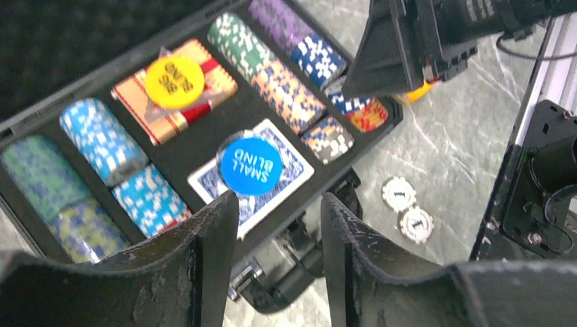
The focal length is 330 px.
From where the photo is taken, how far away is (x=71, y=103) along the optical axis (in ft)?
0.94

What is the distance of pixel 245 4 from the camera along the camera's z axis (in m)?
0.35

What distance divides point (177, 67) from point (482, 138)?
36.1 cm

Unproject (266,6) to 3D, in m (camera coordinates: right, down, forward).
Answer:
(-0.022, -0.159, 0.332)

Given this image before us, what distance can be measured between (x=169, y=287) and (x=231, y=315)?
0.28 metres

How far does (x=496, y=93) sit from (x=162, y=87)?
40.9 cm

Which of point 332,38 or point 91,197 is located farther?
point 332,38

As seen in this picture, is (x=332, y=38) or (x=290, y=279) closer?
(x=290, y=279)

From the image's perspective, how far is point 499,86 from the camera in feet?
1.42

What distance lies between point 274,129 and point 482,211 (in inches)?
10.23

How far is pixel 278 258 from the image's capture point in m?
0.33

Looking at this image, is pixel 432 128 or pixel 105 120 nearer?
pixel 105 120

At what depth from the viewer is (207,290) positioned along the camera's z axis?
0.09 m

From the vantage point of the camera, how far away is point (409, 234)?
0.35 m

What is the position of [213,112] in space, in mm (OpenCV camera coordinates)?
(-69, -47, 306)

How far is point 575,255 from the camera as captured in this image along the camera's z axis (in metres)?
0.37

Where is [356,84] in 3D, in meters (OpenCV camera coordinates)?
(0.059, -0.069, 0.286)

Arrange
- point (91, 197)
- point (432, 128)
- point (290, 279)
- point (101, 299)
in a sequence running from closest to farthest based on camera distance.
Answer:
point (101, 299), point (91, 197), point (290, 279), point (432, 128)

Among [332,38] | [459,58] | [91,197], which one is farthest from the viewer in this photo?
[332,38]

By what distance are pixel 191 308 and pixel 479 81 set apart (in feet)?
1.54

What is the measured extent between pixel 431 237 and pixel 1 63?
43.6 centimetres

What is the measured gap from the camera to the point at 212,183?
0.28m

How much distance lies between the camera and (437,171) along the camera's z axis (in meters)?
0.38
